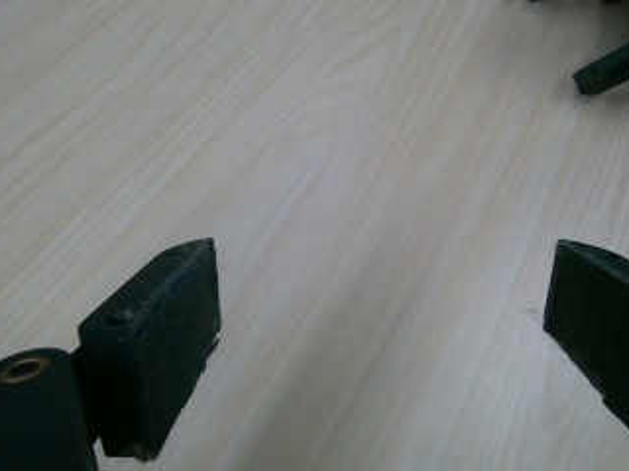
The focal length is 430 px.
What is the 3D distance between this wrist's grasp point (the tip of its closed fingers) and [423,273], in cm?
10.7

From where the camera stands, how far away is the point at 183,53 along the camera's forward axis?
0.28 meters

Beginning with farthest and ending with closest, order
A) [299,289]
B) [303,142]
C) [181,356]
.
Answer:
[303,142] → [299,289] → [181,356]

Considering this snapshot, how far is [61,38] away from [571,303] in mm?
321

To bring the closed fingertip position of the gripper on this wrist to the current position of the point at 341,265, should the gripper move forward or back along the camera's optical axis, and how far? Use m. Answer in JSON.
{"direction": "forward", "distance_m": 0.101}

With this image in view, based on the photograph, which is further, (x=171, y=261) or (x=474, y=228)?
(x=474, y=228)

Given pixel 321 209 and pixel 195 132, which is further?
pixel 195 132

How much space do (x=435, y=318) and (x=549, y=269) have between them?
68 millimetres

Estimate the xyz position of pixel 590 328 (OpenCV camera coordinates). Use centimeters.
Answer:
(5.4, 1.8, 7.9)

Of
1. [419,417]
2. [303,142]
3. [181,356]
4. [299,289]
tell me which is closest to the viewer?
[181,356]

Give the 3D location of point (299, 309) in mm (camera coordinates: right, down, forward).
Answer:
(-7, 35, 205)

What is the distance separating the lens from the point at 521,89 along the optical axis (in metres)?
0.26

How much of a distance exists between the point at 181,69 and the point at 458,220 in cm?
19.1

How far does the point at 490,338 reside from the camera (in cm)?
19.8

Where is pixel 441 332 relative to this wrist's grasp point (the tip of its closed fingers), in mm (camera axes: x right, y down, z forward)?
(43, 39, 87)

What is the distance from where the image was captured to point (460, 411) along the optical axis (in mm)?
185

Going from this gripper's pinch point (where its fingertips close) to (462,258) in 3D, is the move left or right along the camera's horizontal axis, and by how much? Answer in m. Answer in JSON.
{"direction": "right", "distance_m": 0.059}

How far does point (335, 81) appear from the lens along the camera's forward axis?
26.6cm

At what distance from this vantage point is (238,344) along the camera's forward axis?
19.8 cm

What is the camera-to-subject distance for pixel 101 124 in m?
0.25

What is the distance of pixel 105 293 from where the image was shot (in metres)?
0.21

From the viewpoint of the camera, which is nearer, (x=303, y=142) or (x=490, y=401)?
(x=490, y=401)

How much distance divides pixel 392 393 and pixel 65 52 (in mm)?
279

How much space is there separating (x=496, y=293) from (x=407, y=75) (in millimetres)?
148

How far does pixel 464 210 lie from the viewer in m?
0.23

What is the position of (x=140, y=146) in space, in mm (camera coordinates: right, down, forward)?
(-96, -50, 245)

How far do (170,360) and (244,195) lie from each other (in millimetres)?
163
